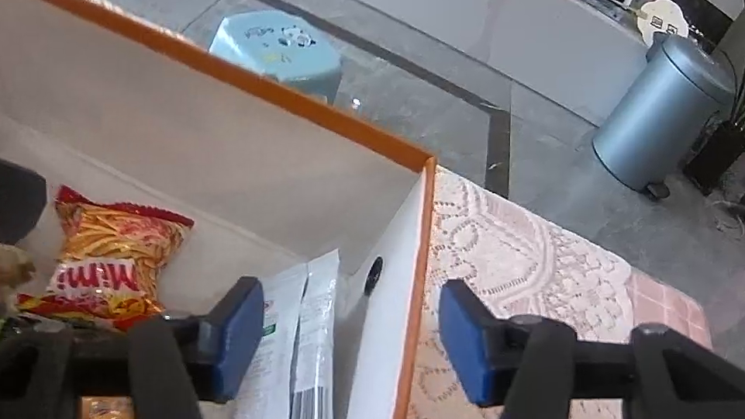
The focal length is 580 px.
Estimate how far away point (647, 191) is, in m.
1.53
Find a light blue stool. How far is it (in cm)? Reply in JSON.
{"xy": [277, 45], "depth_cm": 104.6}
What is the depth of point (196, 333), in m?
0.10
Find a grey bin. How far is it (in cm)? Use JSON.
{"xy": [682, 88], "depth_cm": 133.2}
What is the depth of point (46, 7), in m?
0.29
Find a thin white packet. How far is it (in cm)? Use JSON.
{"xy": [316, 326], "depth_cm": 28.8}
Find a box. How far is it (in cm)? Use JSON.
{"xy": [28, 70], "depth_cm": 31.7}
